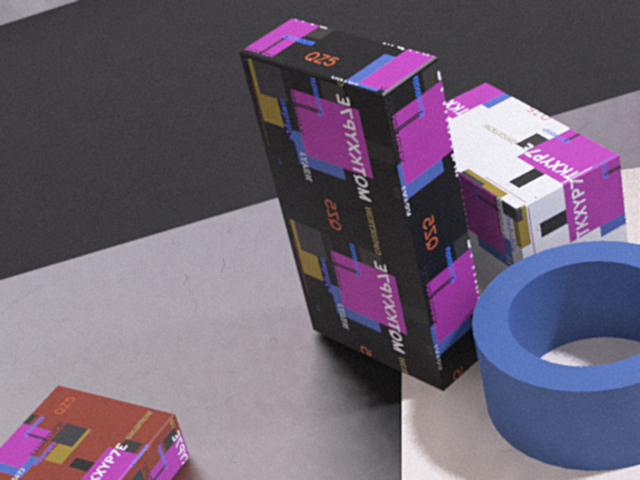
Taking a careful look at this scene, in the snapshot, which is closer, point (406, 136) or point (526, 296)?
point (406, 136)

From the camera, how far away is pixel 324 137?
0.640m

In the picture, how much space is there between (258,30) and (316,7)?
136 millimetres

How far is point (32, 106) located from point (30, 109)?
12 mm

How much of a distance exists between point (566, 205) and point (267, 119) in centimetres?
15.4

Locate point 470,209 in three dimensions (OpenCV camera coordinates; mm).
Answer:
(77, -16, 716)

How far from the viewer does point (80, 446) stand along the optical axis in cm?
66.6

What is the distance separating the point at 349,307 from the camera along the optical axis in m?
0.707

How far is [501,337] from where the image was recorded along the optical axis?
0.637m

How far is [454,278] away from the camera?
26.19 inches

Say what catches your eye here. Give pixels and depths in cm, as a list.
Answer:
- box (369, 195): 63.9 cm

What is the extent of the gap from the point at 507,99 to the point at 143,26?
7.743ft

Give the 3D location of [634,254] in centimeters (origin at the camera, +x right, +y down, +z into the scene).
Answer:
(15.1, 0.7, 66.7)

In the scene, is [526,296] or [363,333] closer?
[526,296]

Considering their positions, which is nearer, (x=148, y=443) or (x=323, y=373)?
(x=148, y=443)

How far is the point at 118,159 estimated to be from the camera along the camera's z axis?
101.47 inches

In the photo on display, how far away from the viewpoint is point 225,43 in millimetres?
2883

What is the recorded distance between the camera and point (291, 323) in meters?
0.759
